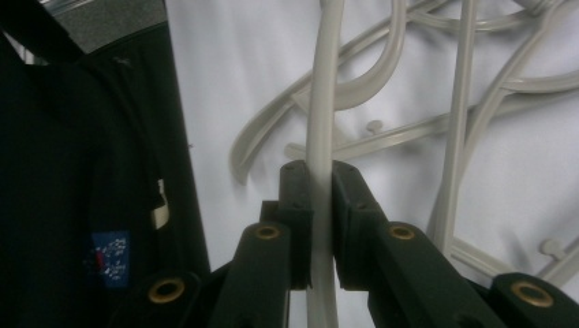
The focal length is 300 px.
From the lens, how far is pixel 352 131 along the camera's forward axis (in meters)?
0.208

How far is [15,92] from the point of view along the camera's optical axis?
26.3 cm

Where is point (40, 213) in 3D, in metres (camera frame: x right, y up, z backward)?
(-0.201, -0.040, -0.238)

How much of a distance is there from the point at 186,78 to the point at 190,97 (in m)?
0.019

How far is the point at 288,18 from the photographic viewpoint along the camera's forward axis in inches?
9.52

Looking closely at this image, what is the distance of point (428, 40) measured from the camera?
21.5 cm

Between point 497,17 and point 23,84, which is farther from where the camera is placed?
point 23,84

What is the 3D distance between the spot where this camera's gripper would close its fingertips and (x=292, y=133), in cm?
10.8

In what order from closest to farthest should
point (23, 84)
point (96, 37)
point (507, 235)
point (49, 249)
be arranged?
point (507, 235), point (49, 249), point (23, 84), point (96, 37)

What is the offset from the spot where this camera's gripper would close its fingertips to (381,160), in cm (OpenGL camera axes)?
(5.4, 0.9, -8.7)

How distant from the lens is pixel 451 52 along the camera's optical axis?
8.26 inches

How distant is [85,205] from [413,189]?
272 mm

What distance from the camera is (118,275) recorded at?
0.261m

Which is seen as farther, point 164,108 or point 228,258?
point 164,108

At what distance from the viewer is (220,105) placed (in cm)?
23.3

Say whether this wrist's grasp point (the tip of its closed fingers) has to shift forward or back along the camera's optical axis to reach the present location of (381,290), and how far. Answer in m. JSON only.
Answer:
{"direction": "back", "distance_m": 0.045}

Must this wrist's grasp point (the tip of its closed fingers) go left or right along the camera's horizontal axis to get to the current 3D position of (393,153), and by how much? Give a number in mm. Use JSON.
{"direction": "right", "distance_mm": 62}

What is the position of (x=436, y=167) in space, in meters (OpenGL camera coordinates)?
(0.096, -0.002, -0.192)

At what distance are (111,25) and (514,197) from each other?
4.692ft

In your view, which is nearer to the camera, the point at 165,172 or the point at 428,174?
the point at 428,174

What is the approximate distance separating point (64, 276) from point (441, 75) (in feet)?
1.062

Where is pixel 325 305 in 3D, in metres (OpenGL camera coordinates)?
(0.011, -0.044, -0.091)

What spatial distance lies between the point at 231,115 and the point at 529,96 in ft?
0.648

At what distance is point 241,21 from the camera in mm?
250

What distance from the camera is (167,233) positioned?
0.282 metres

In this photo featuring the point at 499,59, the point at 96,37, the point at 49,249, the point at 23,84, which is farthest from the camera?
the point at 96,37

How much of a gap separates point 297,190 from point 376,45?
0.177 m
